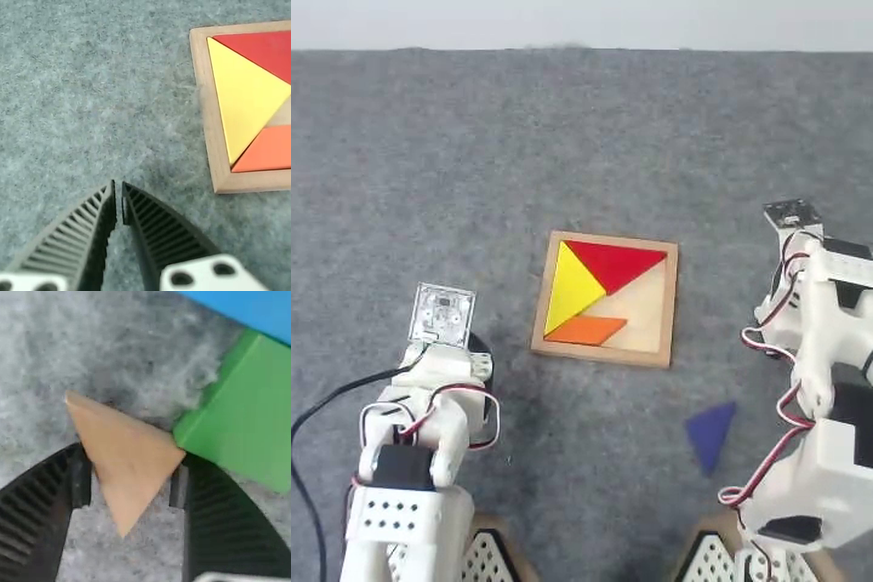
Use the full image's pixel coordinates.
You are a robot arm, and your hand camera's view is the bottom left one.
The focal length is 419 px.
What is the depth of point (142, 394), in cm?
12.2
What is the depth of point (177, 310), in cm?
11.0
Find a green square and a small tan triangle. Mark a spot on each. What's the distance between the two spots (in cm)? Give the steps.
Green square: at (273, 408), depth: about 11.7 cm
Small tan triangle: at (127, 454), depth: about 12.0 cm
Difference in the image plane: about 4.3 cm
Depth difference = 12.0 - 11.7 = 0.3 cm
Distance = sqrt(difference in the image plane^2 + depth difference^2) = sqrt(4.3^2 + 0.3^2) = 4.3 cm
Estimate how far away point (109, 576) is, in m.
0.158
